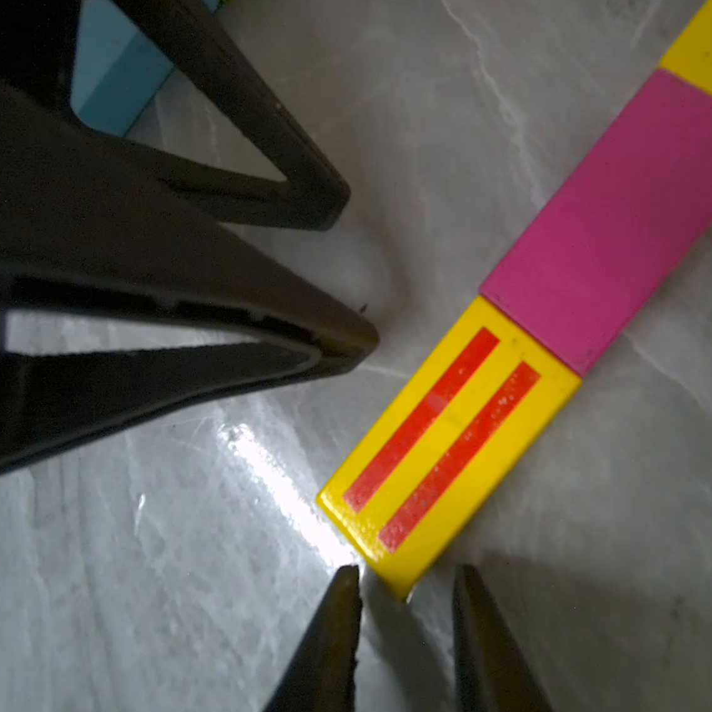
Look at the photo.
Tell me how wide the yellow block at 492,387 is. roughly 27 mm
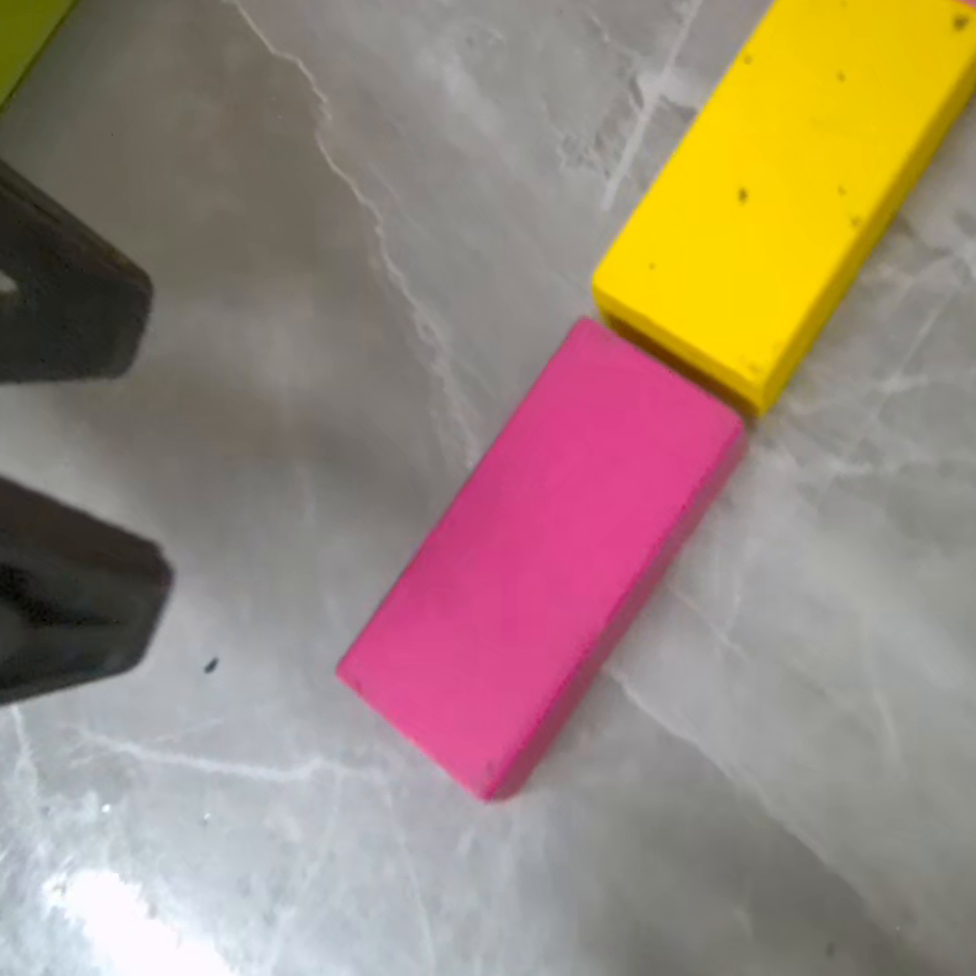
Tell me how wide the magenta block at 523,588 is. roughly 29 mm
